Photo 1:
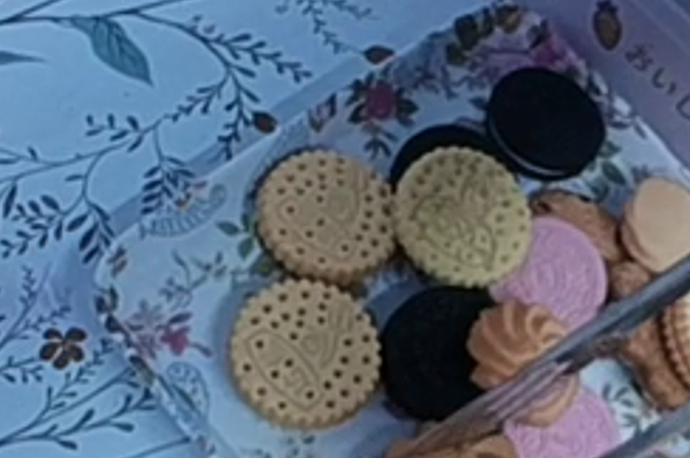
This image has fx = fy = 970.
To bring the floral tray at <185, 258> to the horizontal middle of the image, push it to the right.
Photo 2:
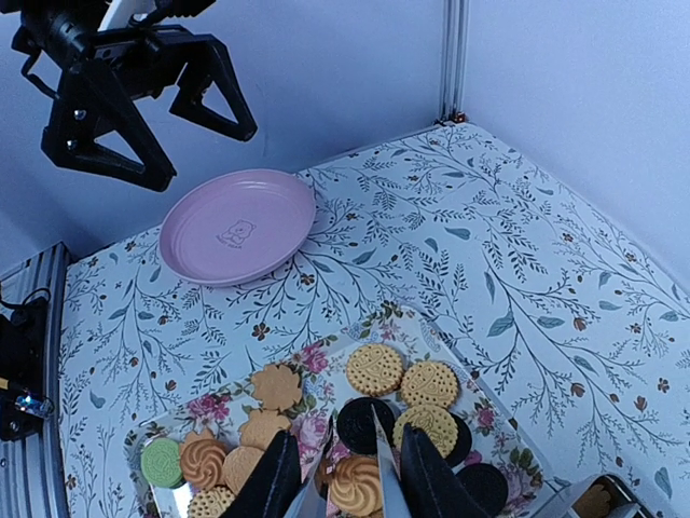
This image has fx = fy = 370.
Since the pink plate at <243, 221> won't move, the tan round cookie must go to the left in the image to meet it.
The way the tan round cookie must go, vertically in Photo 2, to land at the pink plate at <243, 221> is up.
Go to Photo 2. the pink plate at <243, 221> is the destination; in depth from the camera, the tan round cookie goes farther
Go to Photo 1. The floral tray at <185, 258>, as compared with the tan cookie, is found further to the left in the image.
